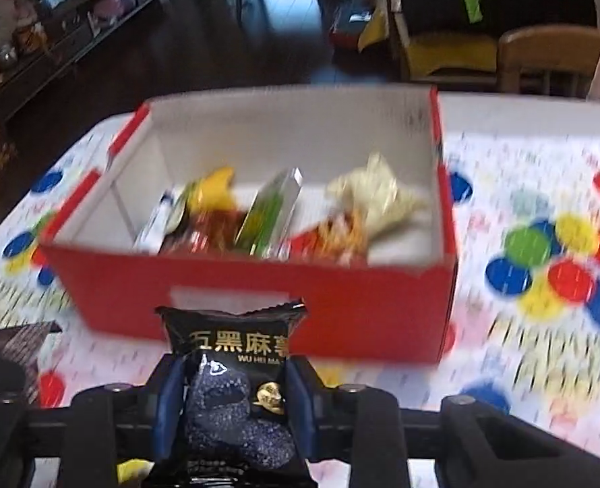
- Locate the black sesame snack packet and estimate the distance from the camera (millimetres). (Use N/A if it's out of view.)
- (232, 382), 137 millimetres
